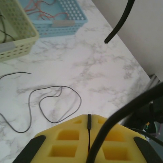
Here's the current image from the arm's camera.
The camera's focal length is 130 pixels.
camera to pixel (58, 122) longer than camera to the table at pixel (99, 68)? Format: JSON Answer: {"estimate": false}
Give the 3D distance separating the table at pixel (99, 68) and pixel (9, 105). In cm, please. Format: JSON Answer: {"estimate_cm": 32.1}
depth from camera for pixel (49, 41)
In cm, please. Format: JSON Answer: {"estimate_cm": 43.6}
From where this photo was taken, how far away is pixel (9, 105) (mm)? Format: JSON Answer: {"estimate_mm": 305}
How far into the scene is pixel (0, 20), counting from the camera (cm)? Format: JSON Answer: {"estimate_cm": 37.3}
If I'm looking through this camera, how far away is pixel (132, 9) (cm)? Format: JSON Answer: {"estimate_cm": 63.8}
